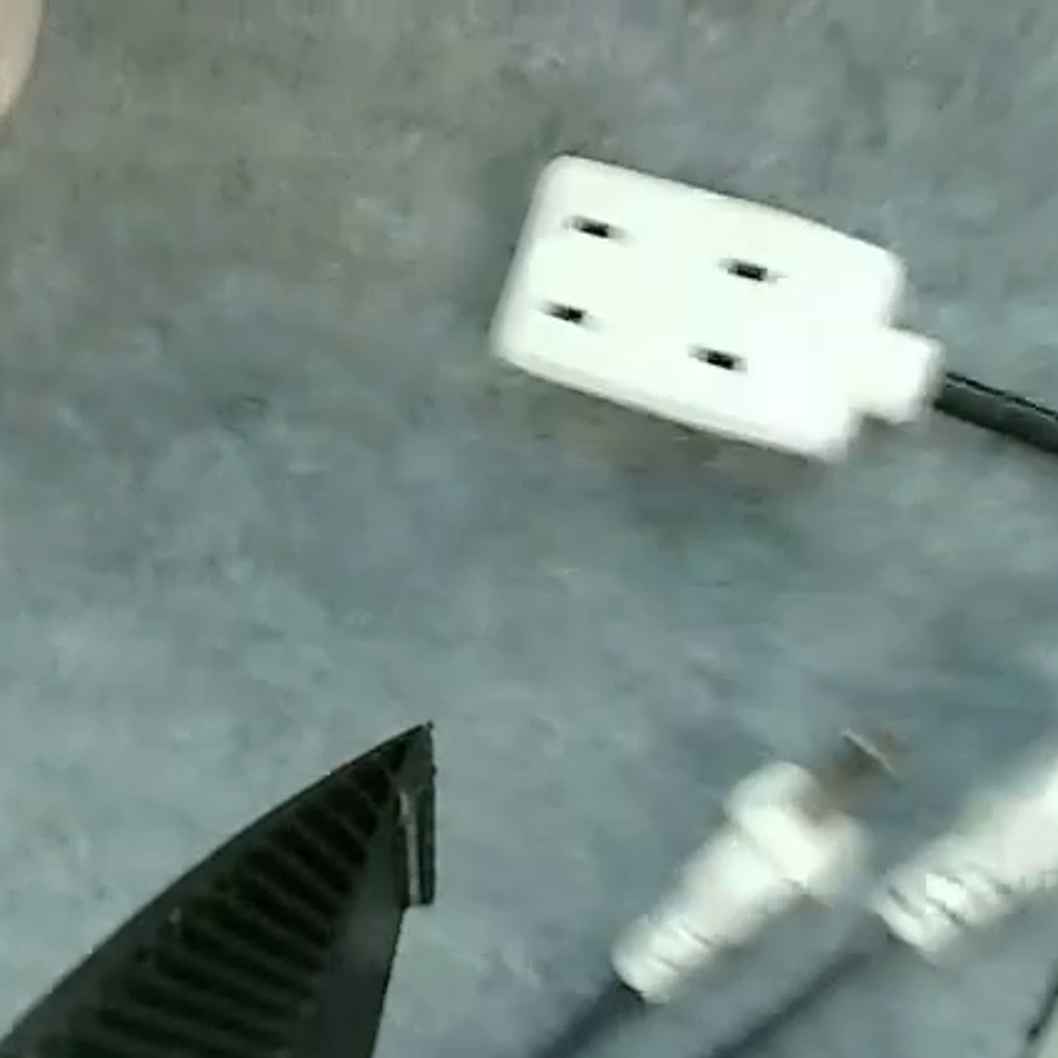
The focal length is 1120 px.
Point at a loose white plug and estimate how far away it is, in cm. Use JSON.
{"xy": [751, 870], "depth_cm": 14.5}
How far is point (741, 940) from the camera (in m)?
0.16
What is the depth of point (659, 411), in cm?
16.4
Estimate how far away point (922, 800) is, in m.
0.15
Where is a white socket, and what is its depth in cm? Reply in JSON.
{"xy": [701, 304], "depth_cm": 16.0}
